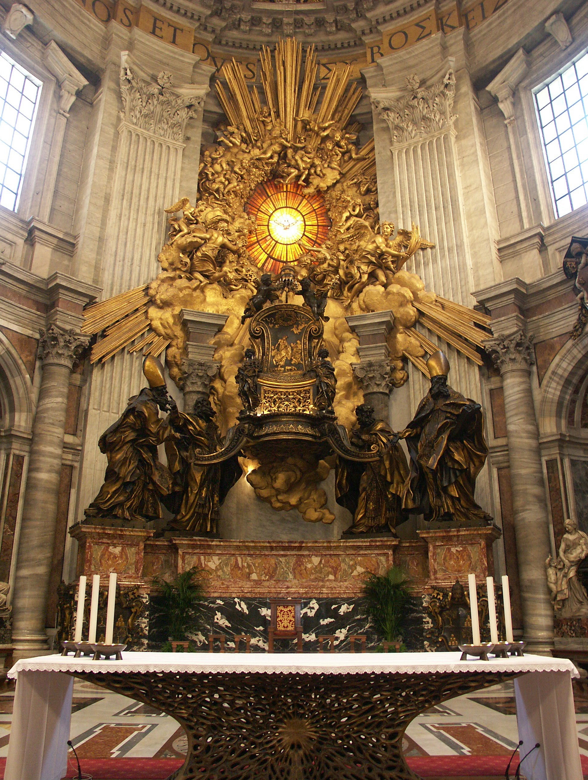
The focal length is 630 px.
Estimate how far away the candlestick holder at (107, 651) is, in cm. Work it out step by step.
Edge pixels: (92, 647), (125, 647)
Physical span ≈ 21.6 cm
Apparent span = 125 - 92 = 33 px
Distance = focal length * physical span / apparent span = 630 * 21.6 / 33 = 412.4 cm
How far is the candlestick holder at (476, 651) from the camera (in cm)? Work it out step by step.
Edge pixels: (458, 647), (493, 645)
Physical span ≈ 22.6 cm
Apparent span = sqrt((493 - 458)^2 + (647 - 645)^2) = 35 px
Distance = focal length * physical span / apparent span = 630 * 22.6 / 35 = 406.8 cm
